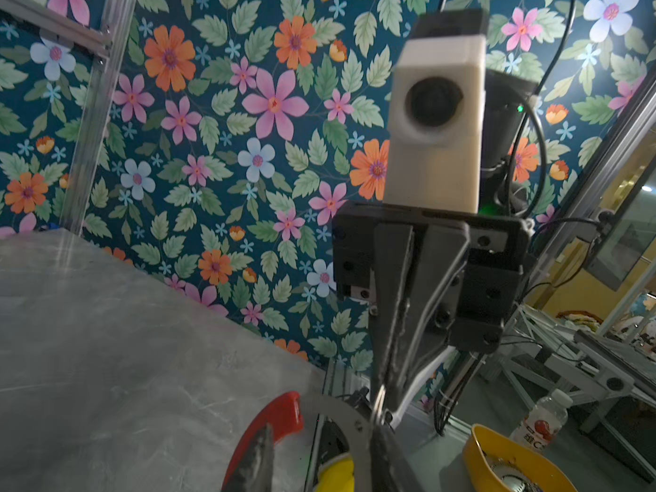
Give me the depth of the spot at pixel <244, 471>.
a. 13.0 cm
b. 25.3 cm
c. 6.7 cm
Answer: c. 6.7 cm
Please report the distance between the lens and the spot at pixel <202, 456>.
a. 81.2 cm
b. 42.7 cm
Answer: b. 42.7 cm
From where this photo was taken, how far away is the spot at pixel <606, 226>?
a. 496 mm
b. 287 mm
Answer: a. 496 mm
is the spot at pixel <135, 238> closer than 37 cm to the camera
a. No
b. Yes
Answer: a. No
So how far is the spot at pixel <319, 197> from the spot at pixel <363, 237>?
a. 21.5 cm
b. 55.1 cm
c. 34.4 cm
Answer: b. 55.1 cm
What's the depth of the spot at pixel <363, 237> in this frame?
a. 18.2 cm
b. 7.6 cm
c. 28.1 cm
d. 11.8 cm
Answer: a. 18.2 cm
